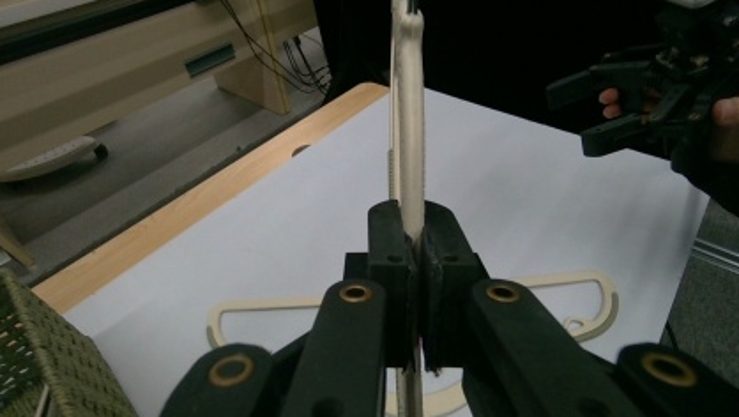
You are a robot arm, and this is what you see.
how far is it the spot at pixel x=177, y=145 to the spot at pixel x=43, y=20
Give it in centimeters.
71 cm.

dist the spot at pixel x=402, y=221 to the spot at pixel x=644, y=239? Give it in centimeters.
45 cm.

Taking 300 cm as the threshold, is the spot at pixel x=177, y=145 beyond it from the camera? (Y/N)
N.

